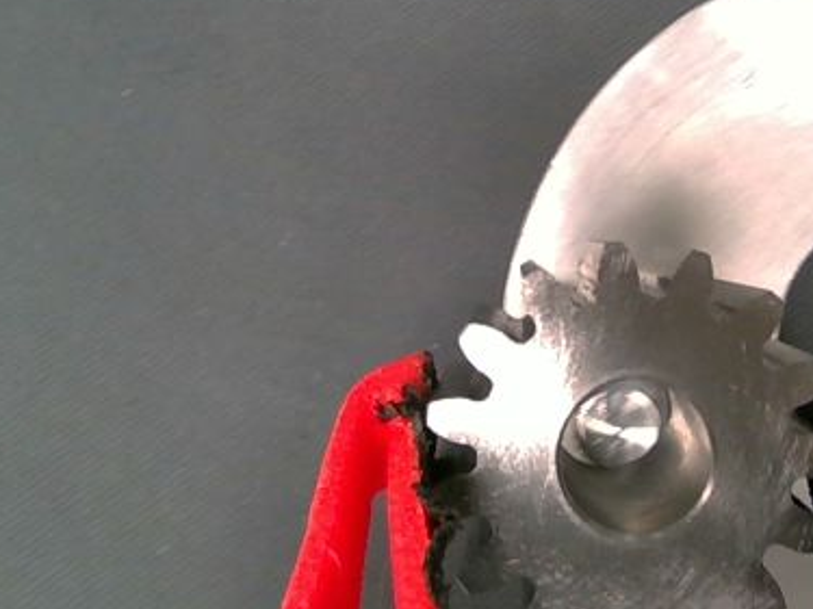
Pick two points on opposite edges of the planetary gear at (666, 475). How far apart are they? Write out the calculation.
True size ≈ 3.2 cm
Edges: (577, 281), (722, 598)
Apparent size = √((722 - 577)² + (598 - 281)²) = 349 px
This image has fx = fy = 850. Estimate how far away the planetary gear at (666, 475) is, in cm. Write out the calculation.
Distance = focal length · true size / apparent size = 850 · 3.2 / 349 = 7.8 cm
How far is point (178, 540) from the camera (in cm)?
13.0
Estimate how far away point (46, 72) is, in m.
0.141
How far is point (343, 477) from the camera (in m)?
0.076
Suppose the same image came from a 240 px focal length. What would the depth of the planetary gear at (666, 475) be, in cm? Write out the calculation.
Distance = focal length · true size / apparent size = 240 · 3.2 / 349 = 2.2 cm
